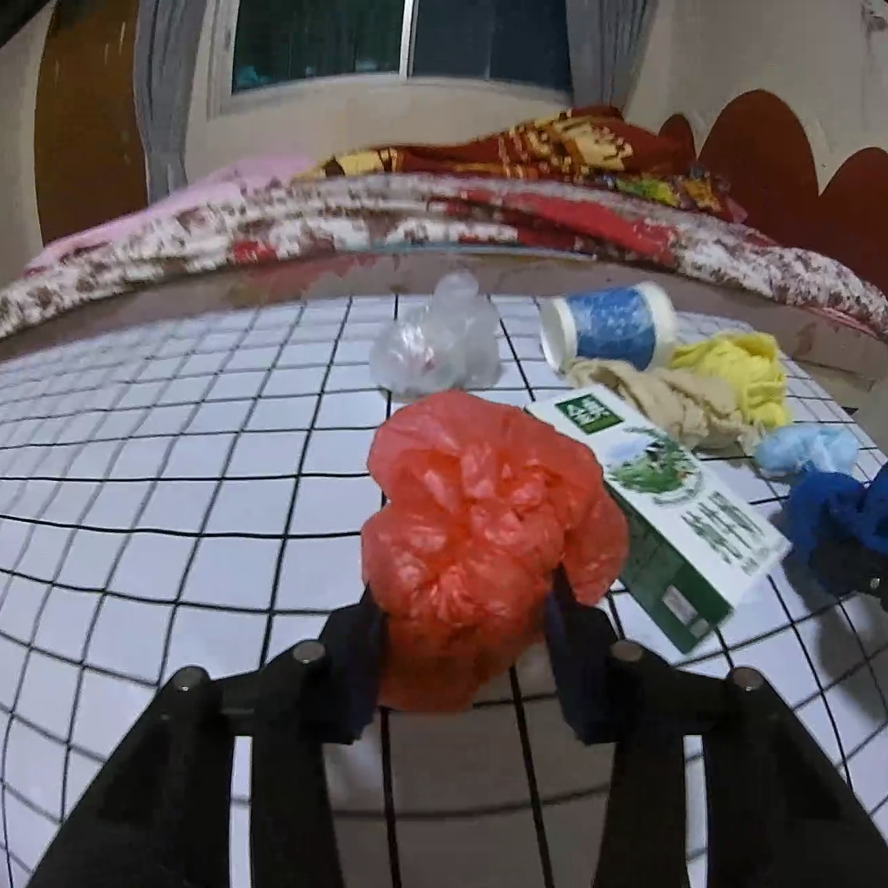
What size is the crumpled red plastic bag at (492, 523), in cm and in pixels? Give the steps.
Actual size ≈ 7.8 cm
Edges: (485, 399), (502, 673)
Size in pixels = √((502 − 485)² + (673 − 399)²) = 275 px
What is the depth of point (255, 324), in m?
0.337
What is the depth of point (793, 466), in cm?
19.8
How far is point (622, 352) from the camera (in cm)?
26.2
